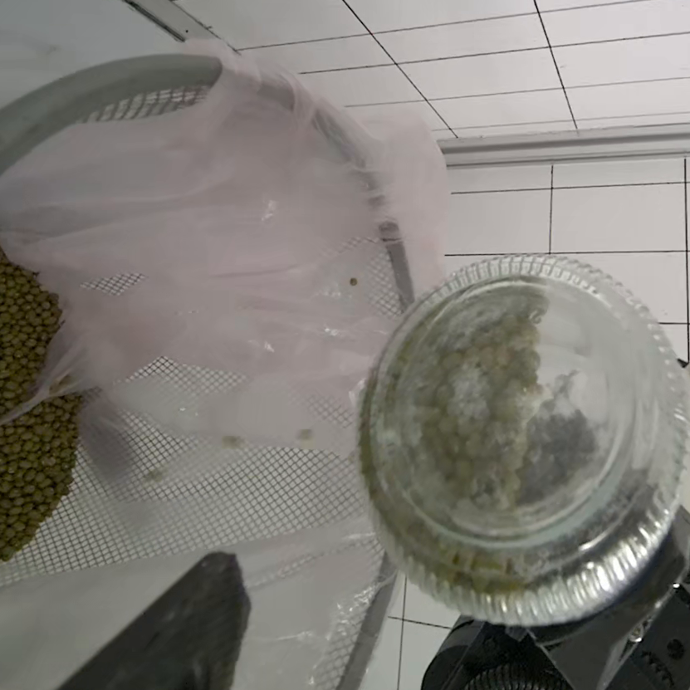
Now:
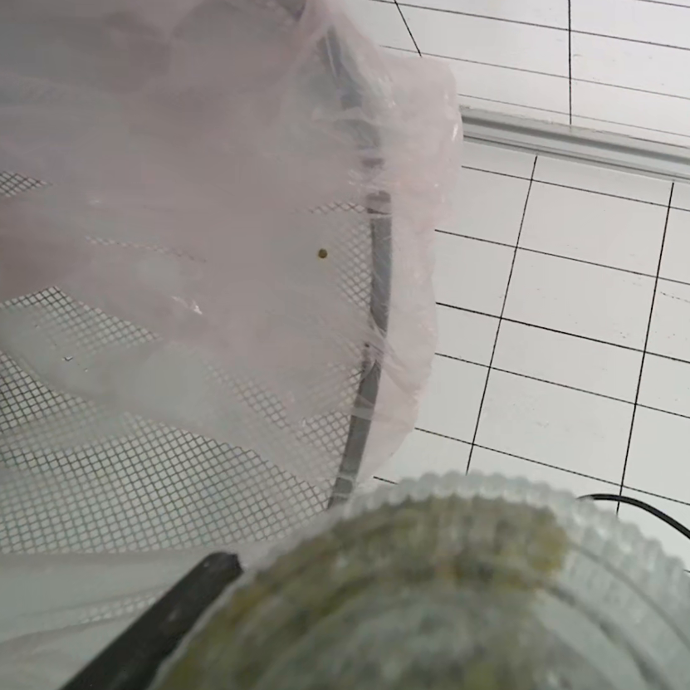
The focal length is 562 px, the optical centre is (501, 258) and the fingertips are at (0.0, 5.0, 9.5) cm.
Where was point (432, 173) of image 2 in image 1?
[425, 200]
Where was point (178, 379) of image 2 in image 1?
[266, 406]
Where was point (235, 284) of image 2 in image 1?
[293, 321]
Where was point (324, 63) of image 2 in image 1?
[321, 135]
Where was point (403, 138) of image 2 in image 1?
[393, 177]
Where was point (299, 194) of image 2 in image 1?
[325, 238]
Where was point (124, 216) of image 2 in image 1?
[203, 287]
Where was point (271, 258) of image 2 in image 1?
[316, 294]
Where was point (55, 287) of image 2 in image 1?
[163, 357]
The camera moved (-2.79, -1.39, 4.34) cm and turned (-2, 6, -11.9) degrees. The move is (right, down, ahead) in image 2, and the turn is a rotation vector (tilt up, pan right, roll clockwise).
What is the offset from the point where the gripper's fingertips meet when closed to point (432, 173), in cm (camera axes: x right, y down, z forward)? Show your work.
Same point in image 1: (425, 200)
Lens distortion: small
Without the rotation = (425, 200) rotated by (2, -6, 11.9) degrees = (380, 158)
Parallax in x = 380 - 432 = -52 px
Pixels from centre = 380 - 501 = -121 px
Depth = (focal length × move right - pixels from centre × move ahead) / parallax = (562 × (-2.79) - (-121) × 4.34) / (-52) = (-1567.98 - (-525.14)) / (-52) = -1042.84 / (-52) = 20.1 cm
Right of the camera ≈ -2.5 cm
Down from the camera ≈ -2.8 cm
From the fingertips = (right, down, depth) - fingertips = (-2.5, -2.8, 20.1) - (0.0, 5.0, 9.5) = (-2.5, -7.8, 10.6) cm
Between the fingers? no
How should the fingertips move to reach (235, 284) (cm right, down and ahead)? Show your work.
Same point in image 1: (293, 321)
Lens distortion: small, but non-square pixels can throw off triangulation
Depth ≈ 21.2 cm
Right of the camera = (x - centre x) × depth / focal length = (235 - 501) × 21.2 / 562 = -10.0 cm
Down from the camera = (y - centre y) × depth / focal length = (284 - 258) × 21.2 / 562 = 1.0 cm
From the fingertips = (right, down, depth) - fingertips = (-10.0, 1.0, 21.2) - (0.0, 5.0, 9.5) = (-10.0, -4.0, 11.7) cm
Between the fingers? no
